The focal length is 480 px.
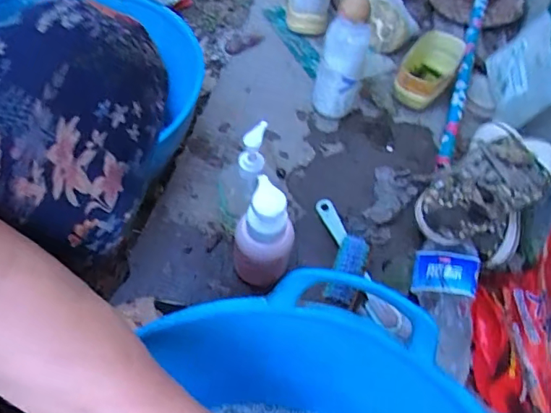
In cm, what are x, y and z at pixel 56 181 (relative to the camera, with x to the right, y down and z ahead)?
(-13.3, -1.5, 28.9)

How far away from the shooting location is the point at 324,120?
774 millimetres

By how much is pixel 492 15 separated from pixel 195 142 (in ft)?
2.08

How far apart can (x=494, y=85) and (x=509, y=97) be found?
2.78 inches

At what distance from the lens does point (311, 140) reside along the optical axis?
29.64 inches

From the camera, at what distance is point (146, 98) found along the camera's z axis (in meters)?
0.31

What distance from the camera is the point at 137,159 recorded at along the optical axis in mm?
321

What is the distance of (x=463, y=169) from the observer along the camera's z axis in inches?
22.77

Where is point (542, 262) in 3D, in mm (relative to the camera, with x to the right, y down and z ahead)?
(347, 72, 615)

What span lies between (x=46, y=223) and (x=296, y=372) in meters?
0.28

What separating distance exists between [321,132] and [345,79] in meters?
0.10

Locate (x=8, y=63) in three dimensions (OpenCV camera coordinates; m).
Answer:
(-0.154, -0.083, 0.276)

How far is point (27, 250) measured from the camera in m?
0.27

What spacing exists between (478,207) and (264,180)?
0.784 ft

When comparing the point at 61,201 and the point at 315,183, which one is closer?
the point at 61,201

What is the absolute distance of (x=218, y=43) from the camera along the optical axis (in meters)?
0.95

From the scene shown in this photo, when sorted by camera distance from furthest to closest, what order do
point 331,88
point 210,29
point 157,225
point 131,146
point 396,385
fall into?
point 210,29
point 331,88
point 157,225
point 396,385
point 131,146

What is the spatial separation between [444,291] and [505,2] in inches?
25.36

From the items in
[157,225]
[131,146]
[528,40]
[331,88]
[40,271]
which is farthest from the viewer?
[528,40]

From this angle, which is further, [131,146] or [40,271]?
[131,146]

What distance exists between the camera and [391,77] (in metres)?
0.86

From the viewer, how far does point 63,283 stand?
0.28 m

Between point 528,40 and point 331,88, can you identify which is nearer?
point 331,88
